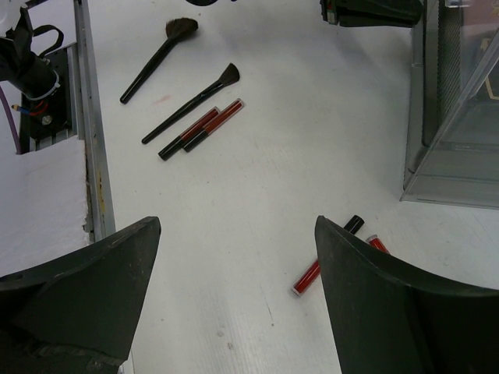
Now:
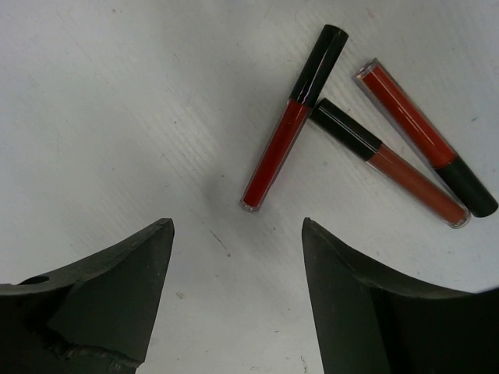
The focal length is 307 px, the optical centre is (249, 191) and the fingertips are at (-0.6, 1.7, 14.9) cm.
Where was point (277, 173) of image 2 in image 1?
[316, 278]
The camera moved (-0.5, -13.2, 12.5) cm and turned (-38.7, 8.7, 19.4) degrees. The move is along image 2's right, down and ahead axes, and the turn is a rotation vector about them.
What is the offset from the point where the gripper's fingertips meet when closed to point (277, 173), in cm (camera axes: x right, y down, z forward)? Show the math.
Same point in image 1: (316, 278)
Lens distortion: small
Corrected for the turn = (316, 278) rotated by (38.7, -8.7, -19.4) degrees = (259, 45)
Shift in y = 45 - 173 = -128 px
Pixels from centre = 45 - 191 = -146 px
Depth = (focal length * move down - pixels from centre * move ahead) / shift = (307 * (-13.2) - (-146) * 12.5) / (-128) = (-4052.4 - (-1825)) / (-128) = -2227.4 / (-128) = 17.4 cm
Right of the camera = (x - centre x) * depth / focal length = (277 - 249) * 17.4 / 307 = 1.6 cm
Down from the camera = (y - centre y) * depth / focal length = (173 - 191) * 17.4 / 307 = -1.0 cm
From the fingertips = (right, down, depth) - fingertips = (1.6, -1.0, 17.4) - (-0.6, 1.7, 14.9) = (2.2, -2.7, 2.5) cm
Would the fingertips close on that exact spot? no
